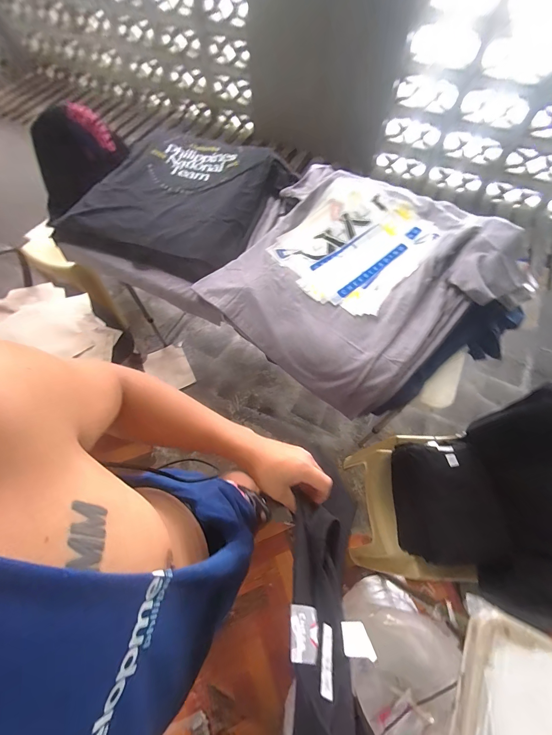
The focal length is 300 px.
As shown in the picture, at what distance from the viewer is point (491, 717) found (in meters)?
0.464

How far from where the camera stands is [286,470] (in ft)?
1.337

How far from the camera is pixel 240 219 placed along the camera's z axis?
3.135 ft

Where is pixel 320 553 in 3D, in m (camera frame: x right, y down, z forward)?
(0.051, 0.213, 0.344)

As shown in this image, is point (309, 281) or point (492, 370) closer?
point (309, 281)

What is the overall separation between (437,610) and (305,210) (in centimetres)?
113.9

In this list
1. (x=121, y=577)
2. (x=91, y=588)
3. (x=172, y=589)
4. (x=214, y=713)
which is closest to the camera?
(x=91, y=588)

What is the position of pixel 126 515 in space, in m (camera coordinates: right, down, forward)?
(-0.107, 0.106, 0.215)

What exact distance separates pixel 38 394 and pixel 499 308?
2.997ft

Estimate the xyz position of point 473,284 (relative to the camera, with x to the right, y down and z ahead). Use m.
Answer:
(0.476, -0.199, 0.723)

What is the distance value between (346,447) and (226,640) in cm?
88.9

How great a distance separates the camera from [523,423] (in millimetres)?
815

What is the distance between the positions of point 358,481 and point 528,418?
0.750m

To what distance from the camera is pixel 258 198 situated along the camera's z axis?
3.283 ft

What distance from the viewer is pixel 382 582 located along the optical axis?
1.144m

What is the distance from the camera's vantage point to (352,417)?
739mm

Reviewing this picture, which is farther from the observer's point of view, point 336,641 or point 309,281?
point 309,281

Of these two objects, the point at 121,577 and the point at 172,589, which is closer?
the point at 121,577

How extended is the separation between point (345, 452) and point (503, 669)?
3.178ft

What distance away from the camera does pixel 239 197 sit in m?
1.001

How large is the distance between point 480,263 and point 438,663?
39.63 inches

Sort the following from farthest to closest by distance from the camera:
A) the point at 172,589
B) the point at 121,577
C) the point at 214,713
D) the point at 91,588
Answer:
the point at 214,713 → the point at 172,589 → the point at 121,577 → the point at 91,588

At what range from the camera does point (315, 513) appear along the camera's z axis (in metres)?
0.388
